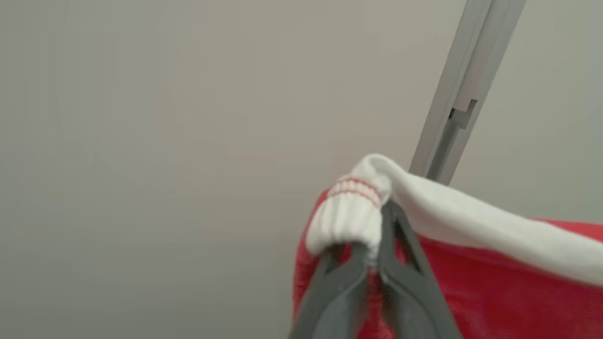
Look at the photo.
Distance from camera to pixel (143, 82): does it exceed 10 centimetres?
yes

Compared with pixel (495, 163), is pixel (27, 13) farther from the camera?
no

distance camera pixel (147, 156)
about 33.0 centimetres

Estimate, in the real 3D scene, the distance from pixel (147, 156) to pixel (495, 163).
about 35.4 centimetres

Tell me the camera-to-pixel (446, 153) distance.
about 40.8 centimetres

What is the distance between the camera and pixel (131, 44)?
about 28.6 centimetres

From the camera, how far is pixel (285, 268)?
about 42.5 centimetres

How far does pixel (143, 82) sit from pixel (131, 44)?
about 2.7 centimetres

